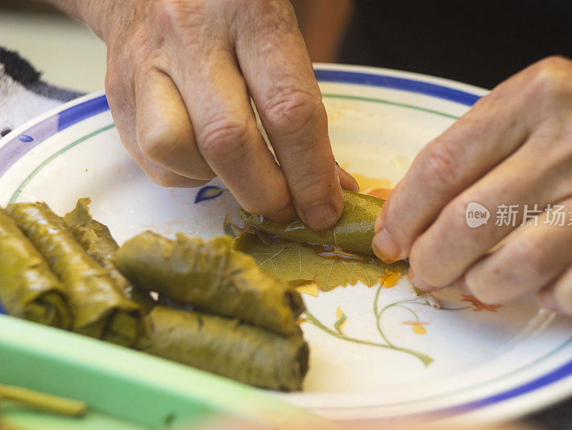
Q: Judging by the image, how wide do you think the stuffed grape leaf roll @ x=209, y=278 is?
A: Looks like 2.5 cm.
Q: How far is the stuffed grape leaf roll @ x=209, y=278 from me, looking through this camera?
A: I'd estimate 28.4 cm.
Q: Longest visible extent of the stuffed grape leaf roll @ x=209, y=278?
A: 6.4 cm, roughly.
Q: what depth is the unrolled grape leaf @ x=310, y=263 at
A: It's 35.0 cm away.
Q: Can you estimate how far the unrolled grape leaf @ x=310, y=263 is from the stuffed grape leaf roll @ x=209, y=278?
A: Around 7.3 cm, point to point.
